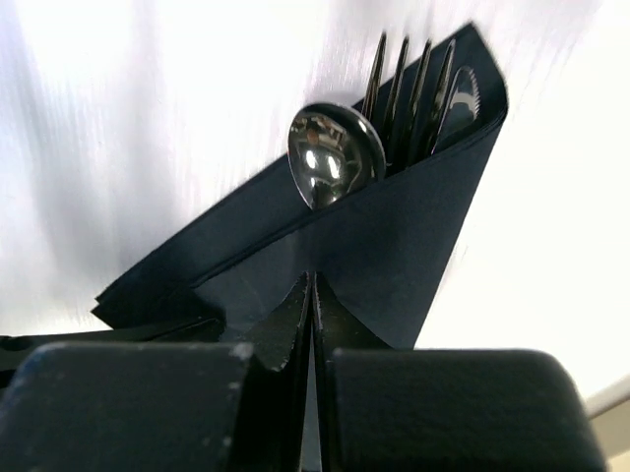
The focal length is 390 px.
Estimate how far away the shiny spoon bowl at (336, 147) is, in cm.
12.9
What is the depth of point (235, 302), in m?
0.183
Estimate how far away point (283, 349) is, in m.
0.078
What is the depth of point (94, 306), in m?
0.209
